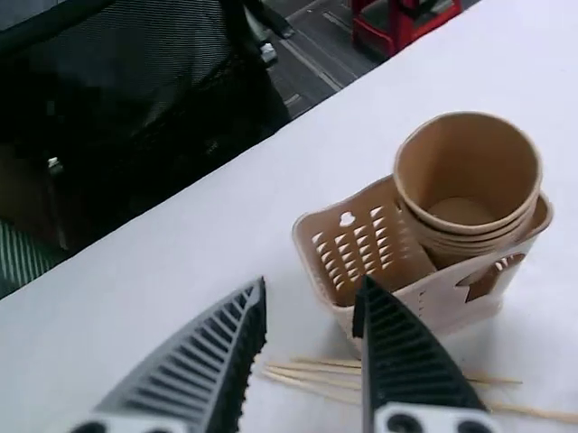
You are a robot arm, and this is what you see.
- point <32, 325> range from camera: 50 centimetres
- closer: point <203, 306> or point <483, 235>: point <483, 235>
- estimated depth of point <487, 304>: 32 centimetres
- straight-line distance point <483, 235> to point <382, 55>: 148 centimetres
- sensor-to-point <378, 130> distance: 50 centimetres
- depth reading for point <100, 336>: 47 centimetres
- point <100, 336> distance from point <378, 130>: 41 centimetres
